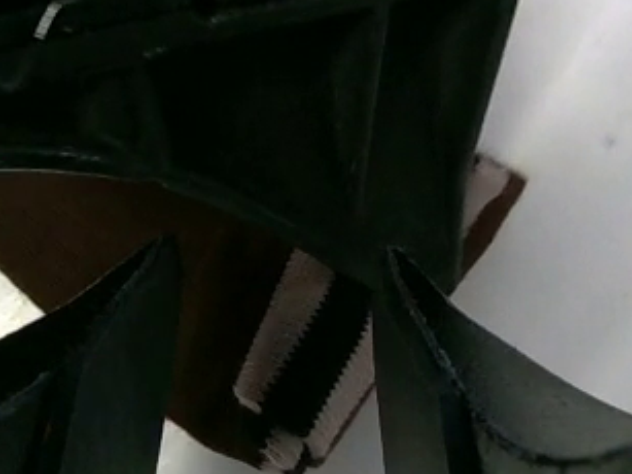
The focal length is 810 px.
Input: Where along the depth axis is pixel (507, 435), counting from the camera? Give it in metres.
Output: 0.066
Input: I need the actual distance from pixel (521, 262) to pixel (433, 271), not the on-screen one. Give it in metres.
Output: 0.038
Input: How far away from the viewer does pixel (414, 184) sit? Give it in metres.
Output: 0.151
Input: How far from the camera would you say pixel (433, 271) is? Give it in metres.
Output: 0.165
Input: Is the camera more than 0.074 metres away from pixel (342, 380)? Yes or no?
Output: yes
